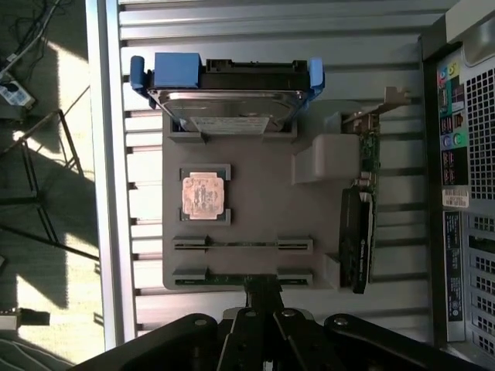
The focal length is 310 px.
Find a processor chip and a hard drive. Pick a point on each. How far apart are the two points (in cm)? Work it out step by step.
Processor chip: pixel (203, 195), depth ≈ 31.9 cm
Hard drive: pixel (220, 97), depth ≈ 18.9 cm
Difference across the image ≈ 7.0 cm
Depth difference = 31.9 − 18.9 = 13.0 cm
Straight-line distance = √(difference across the image² + depth difference²) = √(7.0² + 13.0²) = 14.8 cm
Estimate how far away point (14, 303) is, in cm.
117.4
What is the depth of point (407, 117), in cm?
34.1
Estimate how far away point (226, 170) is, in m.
0.321
